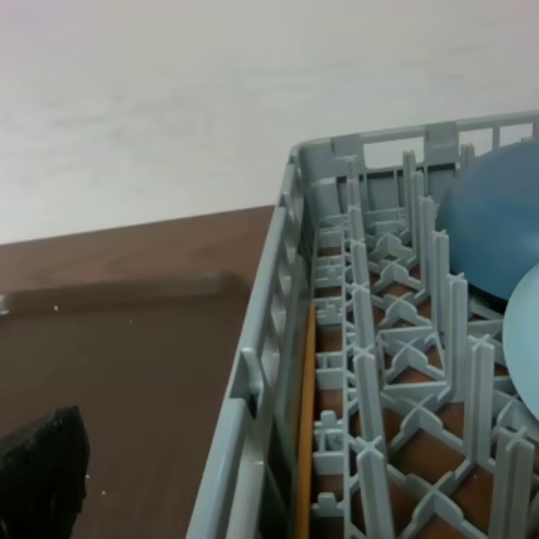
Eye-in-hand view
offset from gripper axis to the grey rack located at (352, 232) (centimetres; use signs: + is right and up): (2.9, -7.7)
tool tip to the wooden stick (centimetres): 18.9
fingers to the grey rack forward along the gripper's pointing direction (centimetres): 32.6
